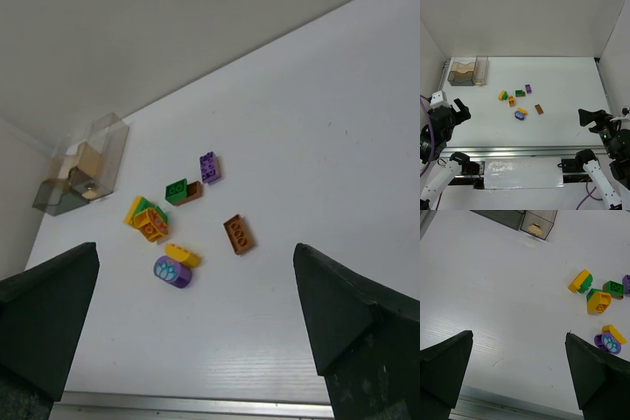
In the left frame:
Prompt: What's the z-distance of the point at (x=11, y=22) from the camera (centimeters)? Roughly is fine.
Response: Somewhere near 74 centimeters.

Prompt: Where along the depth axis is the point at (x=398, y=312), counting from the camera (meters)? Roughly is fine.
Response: It's roughly 0.08 meters from the lens.

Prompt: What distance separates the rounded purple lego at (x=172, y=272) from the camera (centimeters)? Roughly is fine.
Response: 55 centimeters from the camera.

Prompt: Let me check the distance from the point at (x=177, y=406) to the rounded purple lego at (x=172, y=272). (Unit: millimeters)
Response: I'd say 191 millimeters.

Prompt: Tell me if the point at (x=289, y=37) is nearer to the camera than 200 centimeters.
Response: Yes.

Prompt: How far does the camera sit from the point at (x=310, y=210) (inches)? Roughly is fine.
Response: About 20 inches.

